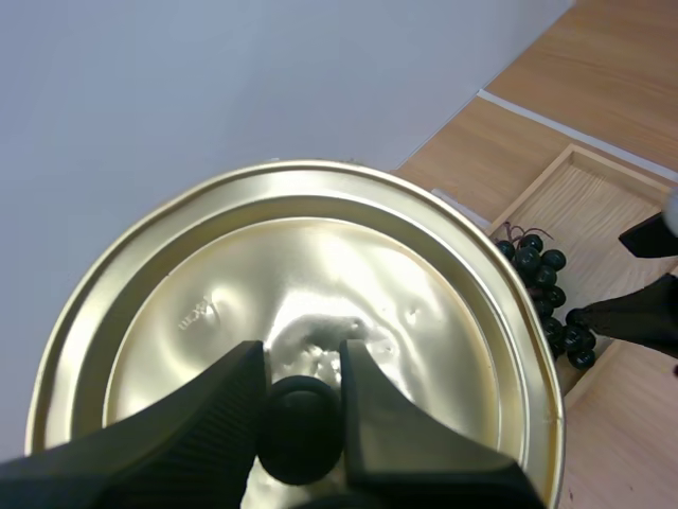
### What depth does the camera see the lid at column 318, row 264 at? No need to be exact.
0.15 meters.

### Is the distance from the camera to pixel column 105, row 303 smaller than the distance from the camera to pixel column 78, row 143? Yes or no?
Yes.

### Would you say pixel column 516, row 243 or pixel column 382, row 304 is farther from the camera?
Pixel column 516, row 243.

